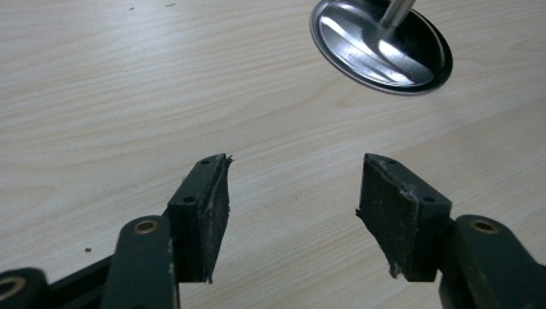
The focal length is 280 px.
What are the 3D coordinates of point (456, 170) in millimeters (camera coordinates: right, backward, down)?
(142, -216, 12)

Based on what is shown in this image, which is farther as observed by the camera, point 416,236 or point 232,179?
point 232,179

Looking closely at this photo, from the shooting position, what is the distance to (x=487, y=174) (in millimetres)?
219

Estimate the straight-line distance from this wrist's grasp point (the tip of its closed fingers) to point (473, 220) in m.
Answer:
0.061

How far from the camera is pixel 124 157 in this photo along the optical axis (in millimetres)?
175

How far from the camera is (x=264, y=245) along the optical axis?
165mm

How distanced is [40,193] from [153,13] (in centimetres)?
16.8

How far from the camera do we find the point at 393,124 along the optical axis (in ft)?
0.744

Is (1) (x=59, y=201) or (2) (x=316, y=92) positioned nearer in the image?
(1) (x=59, y=201)

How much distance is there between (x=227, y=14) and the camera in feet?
0.835

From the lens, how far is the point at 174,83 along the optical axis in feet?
0.684

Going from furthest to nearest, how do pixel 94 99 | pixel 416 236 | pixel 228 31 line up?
pixel 228 31 > pixel 94 99 > pixel 416 236

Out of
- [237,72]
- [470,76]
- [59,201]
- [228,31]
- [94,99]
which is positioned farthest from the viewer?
[470,76]

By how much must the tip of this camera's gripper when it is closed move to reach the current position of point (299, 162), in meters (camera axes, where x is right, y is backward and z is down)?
(0.009, -0.082, -0.002)

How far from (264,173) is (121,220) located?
0.292 feet

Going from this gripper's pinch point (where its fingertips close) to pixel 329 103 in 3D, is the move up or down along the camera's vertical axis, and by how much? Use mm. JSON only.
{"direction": "up", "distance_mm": 49}

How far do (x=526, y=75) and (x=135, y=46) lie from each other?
37.8 centimetres

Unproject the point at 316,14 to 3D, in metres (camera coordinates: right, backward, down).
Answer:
(0.042, -0.272, -0.137)

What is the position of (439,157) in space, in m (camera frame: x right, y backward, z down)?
(0.131, -0.219, 0.002)

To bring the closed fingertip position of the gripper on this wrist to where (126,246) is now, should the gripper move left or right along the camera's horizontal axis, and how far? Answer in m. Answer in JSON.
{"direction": "left", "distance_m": 0.042}

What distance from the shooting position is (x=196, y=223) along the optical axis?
2.80 inches

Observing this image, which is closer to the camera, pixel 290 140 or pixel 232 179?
pixel 232 179

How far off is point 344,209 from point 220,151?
0.299ft

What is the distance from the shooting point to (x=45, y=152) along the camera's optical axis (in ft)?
0.552

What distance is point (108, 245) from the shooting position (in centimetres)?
15.1

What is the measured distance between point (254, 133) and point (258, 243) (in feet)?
0.251

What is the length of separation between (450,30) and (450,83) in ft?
0.282
